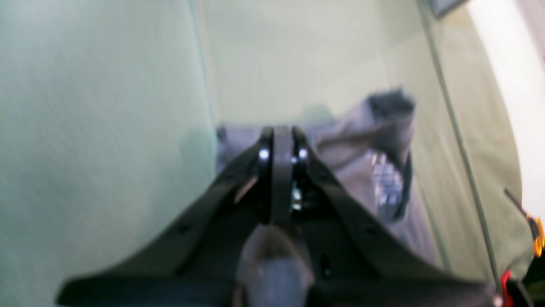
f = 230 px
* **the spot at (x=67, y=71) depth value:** 15 centimeters
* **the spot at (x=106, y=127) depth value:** 15 centimeters
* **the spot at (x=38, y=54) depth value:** 14 centimeters
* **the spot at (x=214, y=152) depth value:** 18 centimeters
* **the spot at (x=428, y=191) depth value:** 30 centimeters
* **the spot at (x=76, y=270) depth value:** 13 centimeters
